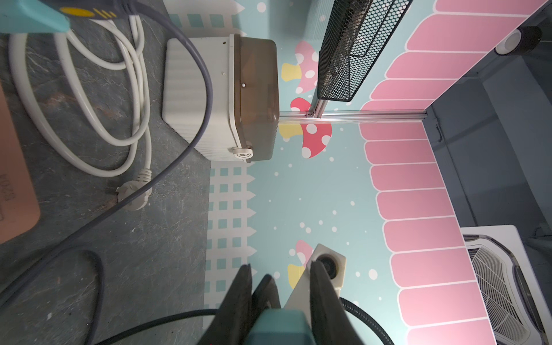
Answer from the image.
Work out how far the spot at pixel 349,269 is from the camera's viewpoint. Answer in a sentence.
Relative to the camera, the spot at pixel 349,269 sits at a depth of 64.9 centimetres.
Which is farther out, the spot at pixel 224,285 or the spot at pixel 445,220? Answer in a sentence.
Of the spot at pixel 224,285 and the spot at pixel 445,220, the one sitting further away is the spot at pixel 445,220.
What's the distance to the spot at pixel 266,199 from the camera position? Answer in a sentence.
In this image, the depth of the spot at pixel 266,199 is roughly 70.8 centimetres.
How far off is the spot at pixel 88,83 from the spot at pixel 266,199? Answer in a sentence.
Taking depth into account, the spot at pixel 266,199 and the spot at pixel 88,83 are 56.5 centimetres apart.
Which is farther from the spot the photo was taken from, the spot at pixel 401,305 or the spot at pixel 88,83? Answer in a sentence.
Between the spot at pixel 401,305 and the spot at pixel 88,83, the greater distance from the camera belongs to the spot at pixel 401,305.
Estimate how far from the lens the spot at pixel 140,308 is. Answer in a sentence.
The camera sees the spot at pixel 140,308 at a depth of 27.2 centimetres.
